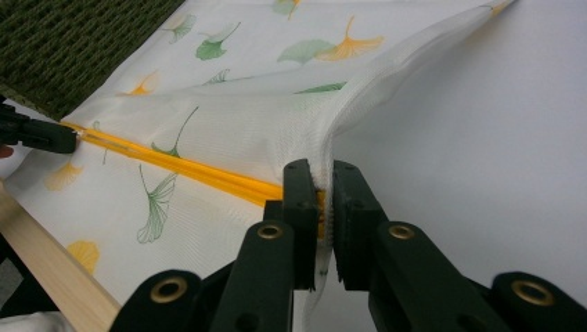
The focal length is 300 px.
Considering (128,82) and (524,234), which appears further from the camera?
(128,82)

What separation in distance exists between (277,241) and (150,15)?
1.519 ft

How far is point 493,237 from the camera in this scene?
0.430 ft

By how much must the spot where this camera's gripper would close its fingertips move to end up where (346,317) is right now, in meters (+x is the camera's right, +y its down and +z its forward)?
(0.014, 0.056, 0.015)

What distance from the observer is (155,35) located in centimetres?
41.9

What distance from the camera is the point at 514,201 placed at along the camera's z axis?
0.136m

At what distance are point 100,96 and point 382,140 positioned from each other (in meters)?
0.362

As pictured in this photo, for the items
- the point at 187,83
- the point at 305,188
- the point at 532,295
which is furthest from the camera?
the point at 187,83

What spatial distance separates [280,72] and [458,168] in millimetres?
163

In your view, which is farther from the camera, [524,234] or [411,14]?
[411,14]

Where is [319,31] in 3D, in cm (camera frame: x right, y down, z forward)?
(2.4, -12.2, 27.0)

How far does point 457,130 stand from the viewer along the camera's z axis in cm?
16.5

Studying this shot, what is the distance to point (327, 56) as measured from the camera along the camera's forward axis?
24.6cm

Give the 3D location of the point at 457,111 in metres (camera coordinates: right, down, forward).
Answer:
(0.095, -0.032, 0.172)

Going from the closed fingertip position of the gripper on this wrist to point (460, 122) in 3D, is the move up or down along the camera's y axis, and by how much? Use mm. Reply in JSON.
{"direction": "up", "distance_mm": 33}

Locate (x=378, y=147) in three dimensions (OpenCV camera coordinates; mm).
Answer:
(52, -11, 179)

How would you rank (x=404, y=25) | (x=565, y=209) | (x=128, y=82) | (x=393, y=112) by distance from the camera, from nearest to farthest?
(x=565, y=209)
(x=393, y=112)
(x=404, y=25)
(x=128, y=82)

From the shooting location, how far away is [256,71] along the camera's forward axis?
10.76 inches

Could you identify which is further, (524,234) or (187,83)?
(187,83)

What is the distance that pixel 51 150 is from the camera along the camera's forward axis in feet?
0.940

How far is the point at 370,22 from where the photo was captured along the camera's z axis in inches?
9.76

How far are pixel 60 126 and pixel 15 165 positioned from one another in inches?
4.68

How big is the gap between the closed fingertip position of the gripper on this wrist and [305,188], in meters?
0.026

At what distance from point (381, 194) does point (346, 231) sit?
0.092 metres

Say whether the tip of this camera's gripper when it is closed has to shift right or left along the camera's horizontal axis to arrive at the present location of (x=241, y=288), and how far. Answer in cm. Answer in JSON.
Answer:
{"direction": "left", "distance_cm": 1.8}

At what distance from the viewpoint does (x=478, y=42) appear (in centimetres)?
19.5

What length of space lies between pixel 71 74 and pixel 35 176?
131 mm
